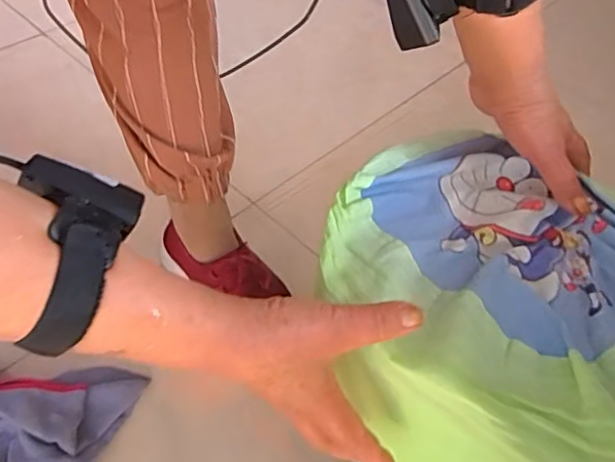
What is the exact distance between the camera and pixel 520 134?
45.9cm

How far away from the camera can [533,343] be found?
0.416 metres

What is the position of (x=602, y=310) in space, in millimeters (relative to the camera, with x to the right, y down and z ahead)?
(204, 50, 437)

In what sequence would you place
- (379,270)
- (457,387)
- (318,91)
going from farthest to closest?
1. (318,91)
2. (379,270)
3. (457,387)

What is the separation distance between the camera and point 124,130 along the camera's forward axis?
594mm

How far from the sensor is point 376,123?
3.147ft

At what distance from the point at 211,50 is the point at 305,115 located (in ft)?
1.392

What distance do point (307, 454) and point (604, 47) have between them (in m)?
1.234

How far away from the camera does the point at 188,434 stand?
615mm

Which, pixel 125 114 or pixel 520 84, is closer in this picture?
pixel 520 84

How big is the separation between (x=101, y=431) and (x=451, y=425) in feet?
1.165

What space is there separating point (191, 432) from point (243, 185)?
13.20 inches

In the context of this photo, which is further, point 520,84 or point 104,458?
point 104,458

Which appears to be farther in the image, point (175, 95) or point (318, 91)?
point (318, 91)

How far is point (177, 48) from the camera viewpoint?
536 millimetres

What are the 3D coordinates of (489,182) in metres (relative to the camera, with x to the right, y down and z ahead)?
(0.154, -0.046, 0.515)

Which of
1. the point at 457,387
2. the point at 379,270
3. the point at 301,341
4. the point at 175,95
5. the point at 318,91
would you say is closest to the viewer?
the point at 301,341

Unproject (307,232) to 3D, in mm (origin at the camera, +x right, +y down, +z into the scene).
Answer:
(-3, -5, 790)

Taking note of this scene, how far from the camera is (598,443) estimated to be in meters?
0.372

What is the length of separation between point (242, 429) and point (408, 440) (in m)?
0.243

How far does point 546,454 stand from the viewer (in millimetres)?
374

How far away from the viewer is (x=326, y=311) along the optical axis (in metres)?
0.357

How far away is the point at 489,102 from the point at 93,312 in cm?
33.7
